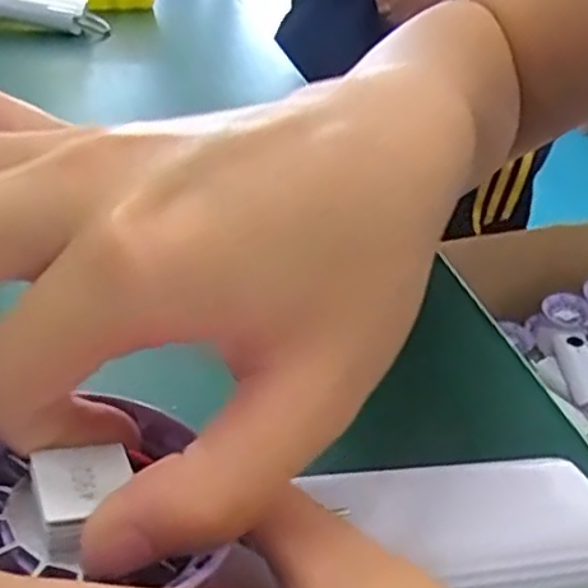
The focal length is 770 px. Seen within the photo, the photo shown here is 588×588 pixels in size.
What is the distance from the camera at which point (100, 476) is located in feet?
0.507

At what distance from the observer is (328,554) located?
152 millimetres

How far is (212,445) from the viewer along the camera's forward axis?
145mm

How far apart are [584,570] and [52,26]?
24.57 inches

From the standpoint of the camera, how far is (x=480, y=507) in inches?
8.37

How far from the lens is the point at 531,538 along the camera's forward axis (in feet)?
0.682

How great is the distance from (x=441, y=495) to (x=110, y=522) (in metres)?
0.105

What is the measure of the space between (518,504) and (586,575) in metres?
0.024

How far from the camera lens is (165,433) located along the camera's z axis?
0.594ft

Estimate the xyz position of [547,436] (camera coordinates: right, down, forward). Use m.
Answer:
(0.076, 0.044, 0.245)

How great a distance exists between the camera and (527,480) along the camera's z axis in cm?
22.5

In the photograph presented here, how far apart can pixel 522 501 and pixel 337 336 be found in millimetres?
96

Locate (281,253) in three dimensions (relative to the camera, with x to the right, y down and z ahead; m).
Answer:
(-0.003, -0.008, 0.149)

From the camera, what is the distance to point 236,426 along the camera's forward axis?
0.146 meters

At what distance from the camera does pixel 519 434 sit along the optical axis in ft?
0.802

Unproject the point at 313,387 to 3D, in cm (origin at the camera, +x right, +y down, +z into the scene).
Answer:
(0.3, 1.8, 15.0)
